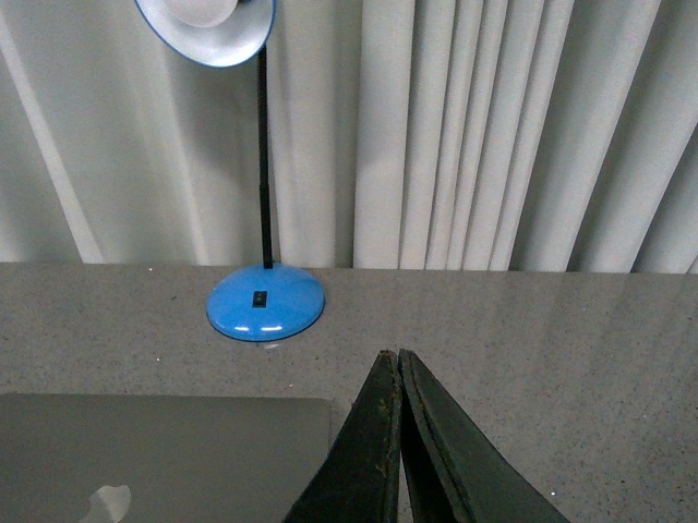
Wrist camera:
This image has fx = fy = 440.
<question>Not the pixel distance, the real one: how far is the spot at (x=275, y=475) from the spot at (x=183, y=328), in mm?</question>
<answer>222 mm</answer>
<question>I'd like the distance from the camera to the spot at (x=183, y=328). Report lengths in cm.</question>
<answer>48.9 cm</answer>
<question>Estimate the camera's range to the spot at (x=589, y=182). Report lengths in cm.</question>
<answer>52.9 cm</answer>
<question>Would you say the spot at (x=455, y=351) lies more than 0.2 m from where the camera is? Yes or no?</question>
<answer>yes</answer>
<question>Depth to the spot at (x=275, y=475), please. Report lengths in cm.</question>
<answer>33.4 cm</answer>
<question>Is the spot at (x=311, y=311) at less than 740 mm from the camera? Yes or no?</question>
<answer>yes</answer>
